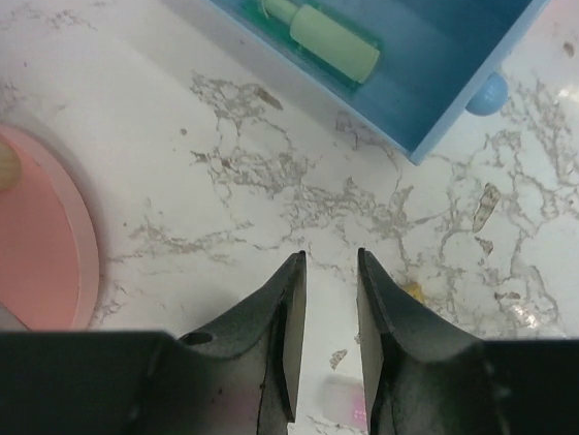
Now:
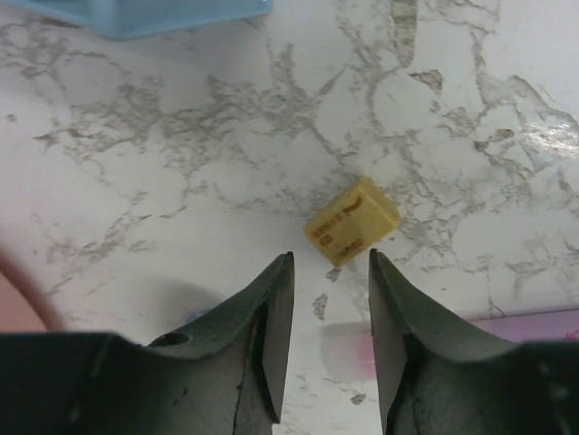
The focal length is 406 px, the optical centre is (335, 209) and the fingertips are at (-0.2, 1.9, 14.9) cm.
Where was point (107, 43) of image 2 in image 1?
[291, 126]
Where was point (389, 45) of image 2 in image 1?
[471, 216]
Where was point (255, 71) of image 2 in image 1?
[381, 190]
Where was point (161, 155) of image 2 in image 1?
[283, 207]
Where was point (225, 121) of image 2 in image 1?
[343, 208]
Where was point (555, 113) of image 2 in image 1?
[548, 296]
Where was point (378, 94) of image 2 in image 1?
[450, 239]
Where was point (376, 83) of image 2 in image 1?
[452, 232]
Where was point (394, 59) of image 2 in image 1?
[470, 225]
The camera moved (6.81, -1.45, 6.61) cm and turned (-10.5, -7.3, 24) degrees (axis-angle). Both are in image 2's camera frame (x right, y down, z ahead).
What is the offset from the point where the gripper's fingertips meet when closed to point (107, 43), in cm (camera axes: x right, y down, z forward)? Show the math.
In image 1: (291, 126)
Lens distortion: small
Corrected for the turn = (291, 126) rotated by (10.5, 7.3, -24) degrees = (294, 64)
Disparity in x = 294 - 107 = 187 px
Pixels from centre = 294 - 335 = -41 px
Depth = (focal length × move right - pixels from centre × move ahead) / disparity = (406 × 6.81 - (-41) × 6.61) / 187 = (2764.86 - (-271.01)) / 187 = 3035.87 / 187 = 16.2 cm
Right of the camera = (x - centre x) × depth / focal length = (107 - 335) × 16.2 / 406 = -9.1 cm
Down from the camera = (y - centre y) × depth / focal length = (43 - 209) × 16.2 / 406 = -6.6 cm
Offset = (right, down, depth) - fingertips = (-9.1, -6.6, 16.2) - (-0.2, 1.9, 14.9) = (-8.9, -8.5, 1.3) cm
Between the fingers? no
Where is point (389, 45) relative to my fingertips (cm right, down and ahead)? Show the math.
In image 1: (471, 216)
Lens distortion: small
Corrected for the turn = (471, 216) rotated by (10.5, 7.3, -24) degrees = (509, 69)
Disparity in x = 509 - 389 = 120 px
Pixels from centre = 509 - 335 = 174 px
Depth = (focal length × move right - pixels from centre × move ahead) / disparity = (406 × 6.81 - 174 × 6.61) / 120 = (2764.86 - 1150.14) / 120 = 1614.72 / 120 = 13.5 cm
Right of the camera = (x - centre x) × depth / focal length = (389 - 335) × 13.5 / 406 = 1.8 cm
Down from the camera = (y - centre y) × depth / focal length = (45 - 209) × 13.5 / 406 = -5.5 cm
Offset = (right, down, depth) - fingertips = (1.8, -5.5, 13.5) - (-0.2, 1.9, 14.9) = (2.0, -7.4, -1.4) cm
Between the fingers? no
